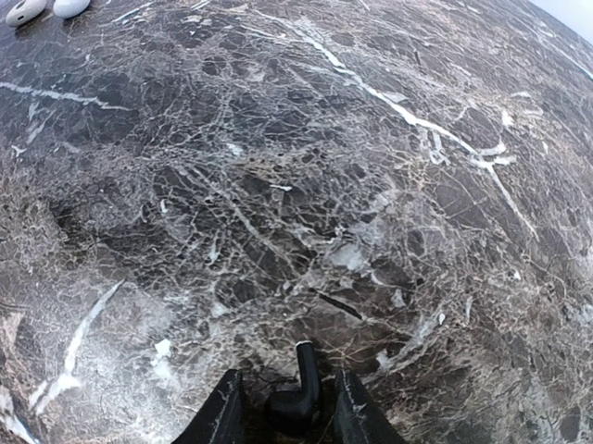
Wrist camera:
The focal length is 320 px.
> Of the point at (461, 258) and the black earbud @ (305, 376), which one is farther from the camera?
point at (461, 258)
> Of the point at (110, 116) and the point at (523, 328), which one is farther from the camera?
point at (110, 116)
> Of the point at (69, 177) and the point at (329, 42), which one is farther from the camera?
point at (329, 42)
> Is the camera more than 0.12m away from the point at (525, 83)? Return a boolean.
true
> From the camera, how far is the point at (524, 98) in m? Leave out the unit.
0.165
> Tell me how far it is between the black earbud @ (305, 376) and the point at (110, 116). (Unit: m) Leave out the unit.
0.160
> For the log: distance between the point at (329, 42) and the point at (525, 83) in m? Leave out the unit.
0.150
